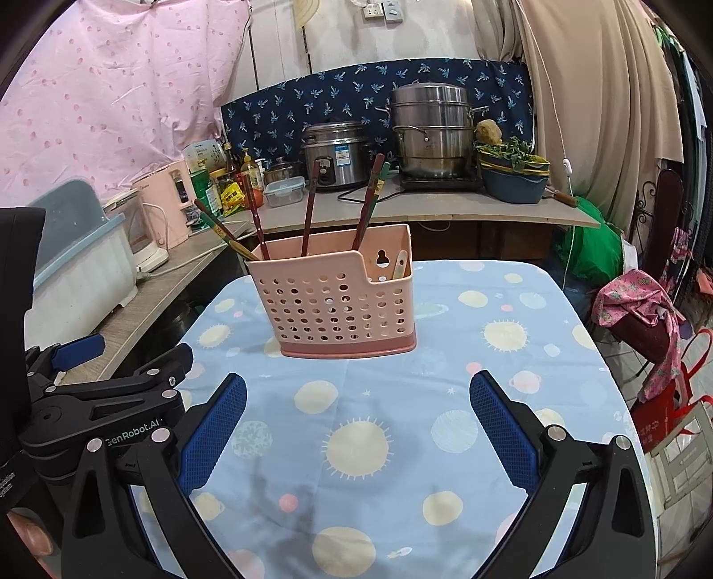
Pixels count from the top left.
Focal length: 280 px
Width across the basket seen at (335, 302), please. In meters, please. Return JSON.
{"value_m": 0.178}
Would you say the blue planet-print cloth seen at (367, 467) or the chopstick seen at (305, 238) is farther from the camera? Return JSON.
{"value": "chopstick"}
